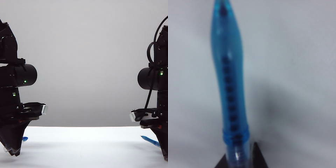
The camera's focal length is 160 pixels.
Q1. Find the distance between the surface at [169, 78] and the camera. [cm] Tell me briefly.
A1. About 9.2 centimeters from the camera.

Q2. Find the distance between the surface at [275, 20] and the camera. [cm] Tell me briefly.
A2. About 7.3 centimeters from the camera.

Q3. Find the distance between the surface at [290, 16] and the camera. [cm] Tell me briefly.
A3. About 7.1 centimeters from the camera.

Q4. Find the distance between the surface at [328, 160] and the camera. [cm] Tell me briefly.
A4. About 10.6 centimeters from the camera.

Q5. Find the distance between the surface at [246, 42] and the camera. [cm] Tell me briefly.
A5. About 7.8 centimeters from the camera.

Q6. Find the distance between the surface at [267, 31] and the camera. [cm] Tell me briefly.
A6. About 7.6 centimeters from the camera.

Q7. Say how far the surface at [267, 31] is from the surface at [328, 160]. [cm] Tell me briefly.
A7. Roughly 9.3 centimeters.

